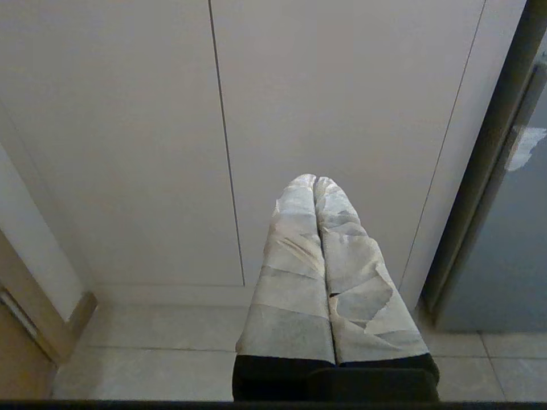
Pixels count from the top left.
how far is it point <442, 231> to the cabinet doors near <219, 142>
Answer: It comes to 65.8 centimetres.
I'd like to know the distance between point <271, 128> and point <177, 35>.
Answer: Just about 27.6 centimetres.
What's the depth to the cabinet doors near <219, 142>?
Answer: The camera is 90.7 centimetres from the cabinet doors near <219, 142>.
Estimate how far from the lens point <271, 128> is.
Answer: Depth: 87.5 centimetres.
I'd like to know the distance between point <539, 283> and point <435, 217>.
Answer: About 33.7 centimetres.
